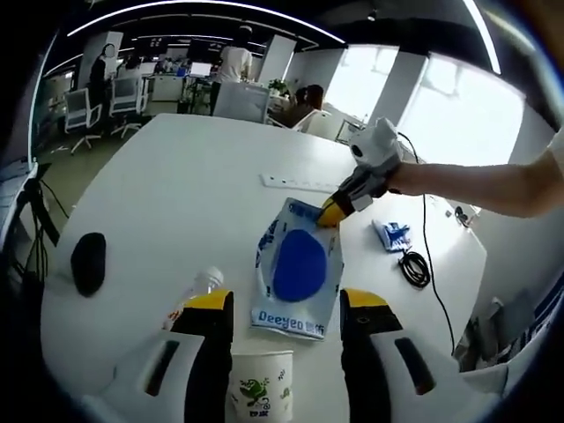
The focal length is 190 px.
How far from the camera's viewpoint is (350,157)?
94.9 centimetres

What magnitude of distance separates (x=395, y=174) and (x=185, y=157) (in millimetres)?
493

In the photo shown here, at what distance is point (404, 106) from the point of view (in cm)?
210.0

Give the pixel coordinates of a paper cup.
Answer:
[258,394]

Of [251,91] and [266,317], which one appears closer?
[266,317]

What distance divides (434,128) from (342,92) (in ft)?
7.72

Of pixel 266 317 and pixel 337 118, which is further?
pixel 337 118

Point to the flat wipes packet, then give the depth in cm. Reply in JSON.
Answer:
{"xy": [298, 277], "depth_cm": 24.6}

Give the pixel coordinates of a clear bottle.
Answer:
(196,290)

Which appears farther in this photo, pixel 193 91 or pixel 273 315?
pixel 193 91

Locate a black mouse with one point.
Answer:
[87,262]

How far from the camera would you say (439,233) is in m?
0.63

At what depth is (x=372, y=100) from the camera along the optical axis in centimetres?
272.2

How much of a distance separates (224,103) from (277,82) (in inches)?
90.67

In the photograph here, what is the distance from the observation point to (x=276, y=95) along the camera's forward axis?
2.94 meters

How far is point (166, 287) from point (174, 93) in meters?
5.34

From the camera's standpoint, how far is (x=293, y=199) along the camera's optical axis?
30.5 cm

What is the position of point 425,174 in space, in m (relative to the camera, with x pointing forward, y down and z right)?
(0.228, -0.057, 0.217)

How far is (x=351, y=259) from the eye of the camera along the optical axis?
34.6 cm

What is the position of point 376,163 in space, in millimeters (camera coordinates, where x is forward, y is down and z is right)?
(253, -71, 137)

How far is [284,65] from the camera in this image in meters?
4.50
